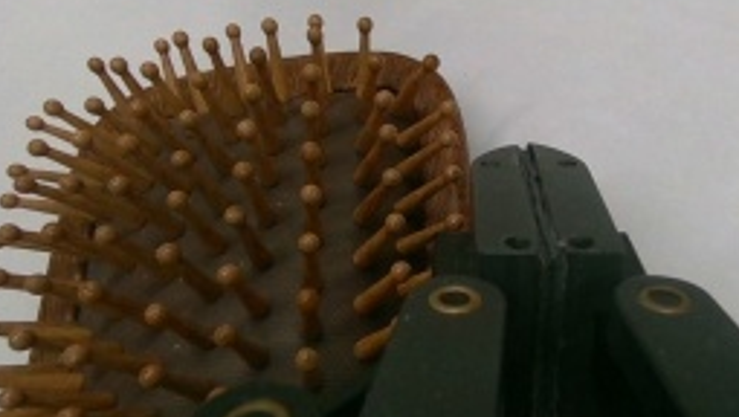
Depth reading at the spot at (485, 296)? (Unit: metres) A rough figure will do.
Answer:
Roughly 0.07 m.
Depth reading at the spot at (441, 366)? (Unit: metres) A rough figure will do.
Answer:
Roughly 0.06 m.
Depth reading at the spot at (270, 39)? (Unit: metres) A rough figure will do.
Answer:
Roughly 0.12 m.
